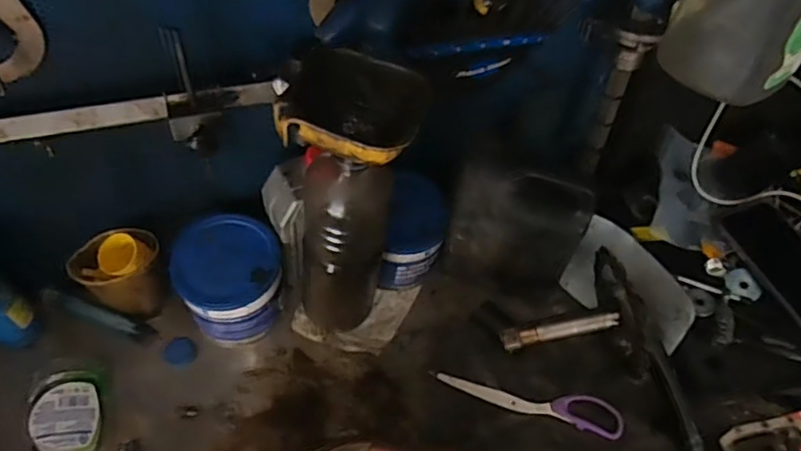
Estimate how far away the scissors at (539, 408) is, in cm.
62.8
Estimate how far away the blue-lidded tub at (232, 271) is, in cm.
62.9
